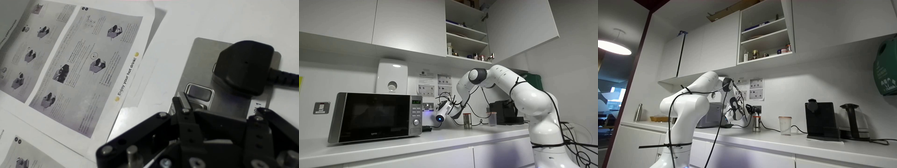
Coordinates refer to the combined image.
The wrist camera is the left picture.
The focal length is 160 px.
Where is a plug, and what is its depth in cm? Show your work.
Location: (245, 65)
Endpoints: (235, 89), (249, 40)
Size in the image = sqrt((249 - 235)**2 + (89 - 40)**2) = 51 px
Real size ~ 4.9 cm
Distance = focal length * real size / size in the image = 160 * 4.9 / 51 = 15.4 cm
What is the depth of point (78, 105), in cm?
21.1
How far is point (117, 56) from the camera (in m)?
0.218
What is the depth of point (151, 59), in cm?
20.3
